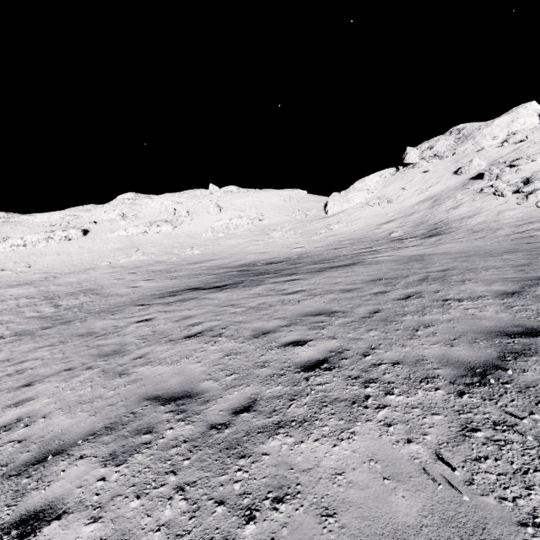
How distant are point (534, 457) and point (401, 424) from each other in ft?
3.36

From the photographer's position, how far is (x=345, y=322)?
6.16 meters

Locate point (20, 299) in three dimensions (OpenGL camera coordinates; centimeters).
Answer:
(-2085, -243, -2258)

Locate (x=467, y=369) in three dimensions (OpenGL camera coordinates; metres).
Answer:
(2.59, -1.32, -3.55)

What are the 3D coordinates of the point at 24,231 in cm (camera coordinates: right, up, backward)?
(-4429, 691, -4862)

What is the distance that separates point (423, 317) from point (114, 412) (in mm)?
6000

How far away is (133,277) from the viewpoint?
1088 inches

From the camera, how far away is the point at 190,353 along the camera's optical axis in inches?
243

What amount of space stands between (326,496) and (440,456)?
1.10 metres

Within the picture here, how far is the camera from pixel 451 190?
3409 cm

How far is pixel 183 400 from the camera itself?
14.0ft

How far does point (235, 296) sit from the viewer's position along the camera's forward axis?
11695mm

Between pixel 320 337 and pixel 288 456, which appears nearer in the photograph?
pixel 288 456

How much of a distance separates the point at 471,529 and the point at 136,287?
2257cm

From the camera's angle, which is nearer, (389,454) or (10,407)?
(389,454)

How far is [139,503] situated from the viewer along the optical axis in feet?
8.48

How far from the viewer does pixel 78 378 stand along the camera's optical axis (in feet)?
20.3

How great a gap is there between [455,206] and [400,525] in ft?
113

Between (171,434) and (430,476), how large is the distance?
2921 millimetres

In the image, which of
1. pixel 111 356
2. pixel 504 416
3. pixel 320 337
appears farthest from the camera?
pixel 111 356

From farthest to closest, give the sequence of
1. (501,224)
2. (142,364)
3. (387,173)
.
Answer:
(387,173) → (501,224) → (142,364)

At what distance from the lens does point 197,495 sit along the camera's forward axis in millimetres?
2533

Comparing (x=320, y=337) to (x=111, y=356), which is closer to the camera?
(x=320, y=337)
